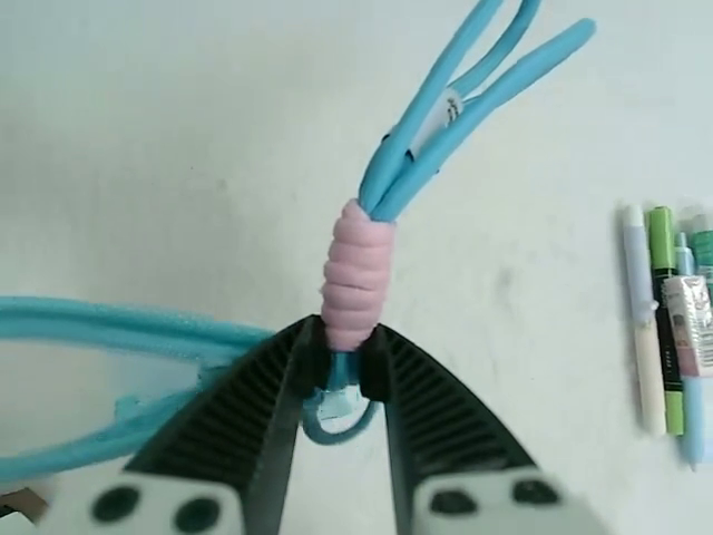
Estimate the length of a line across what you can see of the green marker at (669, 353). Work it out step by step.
Physical size ≈ 13.9 cm
Edges: (659, 207), (676, 434)
Apparent size = √((676 - 659)² + (434 - 207)²) = 228 px
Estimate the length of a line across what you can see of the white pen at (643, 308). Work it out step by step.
Physical size ≈ 14.2 cm
Edges: (632, 205), (657, 434)
Apparent size = √((657 - 632)² + (434 - 205)²) = 230 px
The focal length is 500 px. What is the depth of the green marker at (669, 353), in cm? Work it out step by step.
Distance = focal length · physical size / apparent size = 500 · 13.9 / 228 = 30.5 cm
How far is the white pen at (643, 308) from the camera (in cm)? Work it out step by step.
Distance = focal length · physical size / apparent size = 500 · 14.2 / 230 = 30.9 cm
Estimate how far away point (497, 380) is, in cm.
31.4
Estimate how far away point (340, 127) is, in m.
0.34
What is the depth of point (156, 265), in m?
0.33
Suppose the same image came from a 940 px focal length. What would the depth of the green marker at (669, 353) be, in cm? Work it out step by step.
Distance = focal length · physical size / apparent size = 940 · 13.9 / 228 = 57.3 cm
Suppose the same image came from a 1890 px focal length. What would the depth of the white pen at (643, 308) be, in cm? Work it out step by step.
Distance = focal length · physical size / apparent size = 1890 · 14.2 / 230 = 116.7 cm
